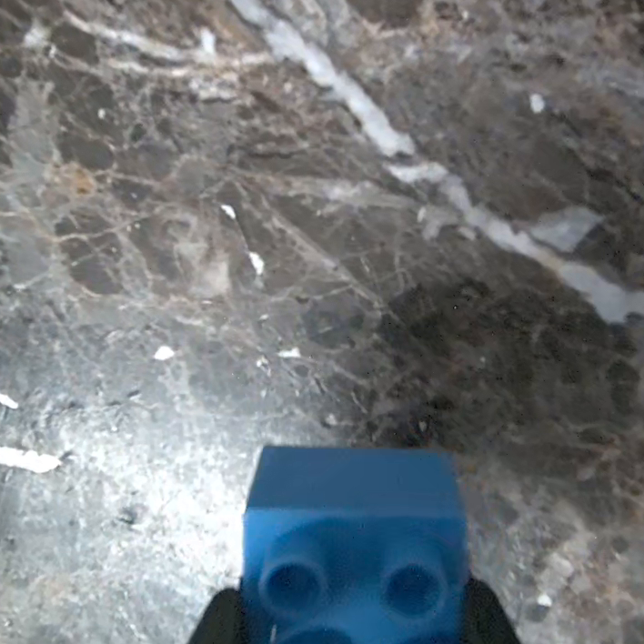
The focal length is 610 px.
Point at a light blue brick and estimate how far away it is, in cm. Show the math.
Pixel: (353, 529)
Edges: (248, 621), (459, 621)
Apparent size = 459 - 248 = 211 px
Physical size: about 2.9 cm
Depth = focal length * physical size / apparent size = 610 * 2.9 / 211 = 8.4 cm
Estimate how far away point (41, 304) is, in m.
0.143
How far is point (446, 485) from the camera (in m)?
0.093
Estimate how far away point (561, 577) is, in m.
0.133
